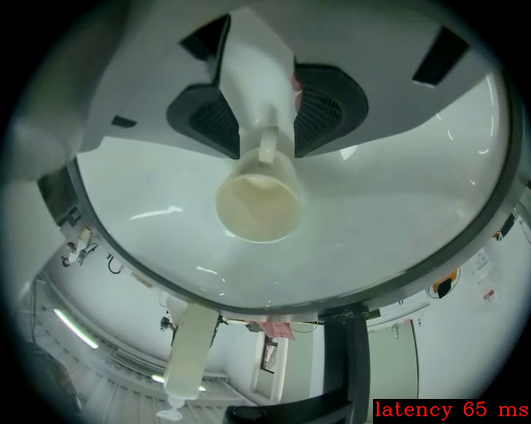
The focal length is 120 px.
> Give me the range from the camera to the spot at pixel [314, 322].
1.46 metres
